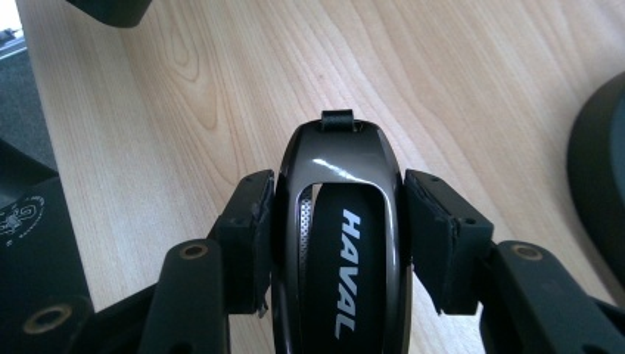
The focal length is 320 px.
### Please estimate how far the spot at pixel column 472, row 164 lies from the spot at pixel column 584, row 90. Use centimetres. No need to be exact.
around 8 centimetres

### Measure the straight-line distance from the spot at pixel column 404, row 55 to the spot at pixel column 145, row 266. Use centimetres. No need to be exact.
around 20 centimetres

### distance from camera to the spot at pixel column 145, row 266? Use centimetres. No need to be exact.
around 18 centimetres

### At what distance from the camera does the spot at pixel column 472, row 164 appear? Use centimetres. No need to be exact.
around 18 centimetres

